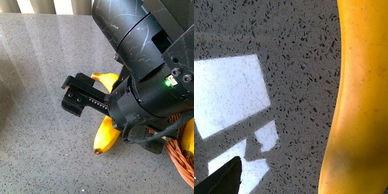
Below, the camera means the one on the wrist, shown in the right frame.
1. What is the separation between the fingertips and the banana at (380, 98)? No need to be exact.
5cm
